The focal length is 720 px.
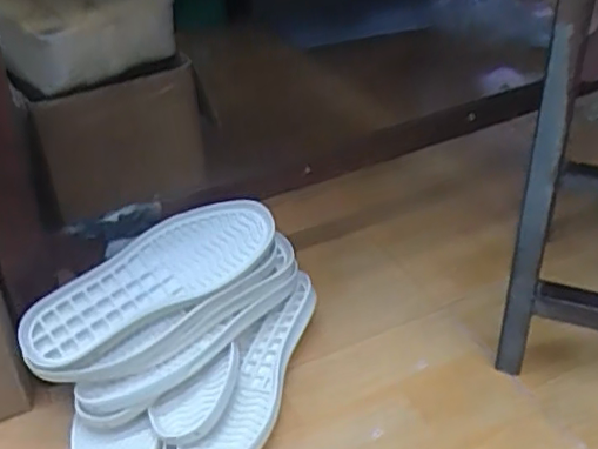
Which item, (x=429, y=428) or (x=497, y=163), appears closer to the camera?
(x=429, y=428)

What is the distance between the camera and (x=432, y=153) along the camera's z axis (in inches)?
44.76

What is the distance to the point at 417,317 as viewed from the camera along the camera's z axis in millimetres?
930

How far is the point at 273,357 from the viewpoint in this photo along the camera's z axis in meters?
0.832

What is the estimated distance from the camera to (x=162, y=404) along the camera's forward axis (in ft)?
2.521

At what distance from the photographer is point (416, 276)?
1.005 m

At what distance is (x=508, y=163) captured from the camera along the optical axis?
3.611 ft

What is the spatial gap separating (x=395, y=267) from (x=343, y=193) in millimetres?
174

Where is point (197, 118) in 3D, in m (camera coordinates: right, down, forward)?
(-0.155, -0.163, 1.102)

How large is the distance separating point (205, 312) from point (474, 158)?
0.545 meters

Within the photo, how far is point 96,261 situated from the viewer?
0.795 metres

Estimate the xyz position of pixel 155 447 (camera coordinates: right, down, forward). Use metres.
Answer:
(-0.150, 0.232, 0.751)

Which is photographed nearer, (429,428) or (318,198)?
(429,428)

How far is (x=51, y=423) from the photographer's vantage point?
79.7 cm

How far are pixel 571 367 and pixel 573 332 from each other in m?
0.055

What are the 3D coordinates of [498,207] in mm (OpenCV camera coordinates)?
(294, -25, 1053)

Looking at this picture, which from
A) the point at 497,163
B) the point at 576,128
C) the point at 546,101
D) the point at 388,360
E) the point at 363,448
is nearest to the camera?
the point at 546,101

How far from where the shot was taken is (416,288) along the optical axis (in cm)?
97.8

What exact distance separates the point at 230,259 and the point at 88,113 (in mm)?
305

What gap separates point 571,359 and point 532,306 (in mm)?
132

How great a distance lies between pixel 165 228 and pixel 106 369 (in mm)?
166

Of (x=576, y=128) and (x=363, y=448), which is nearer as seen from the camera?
(x=363, y=448)

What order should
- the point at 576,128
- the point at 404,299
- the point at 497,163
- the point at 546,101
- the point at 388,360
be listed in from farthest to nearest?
1. the point at 576,128
2. the point at 497,163
3. the point at 404,299
4. the point at 388,360
5. the point at 546,101
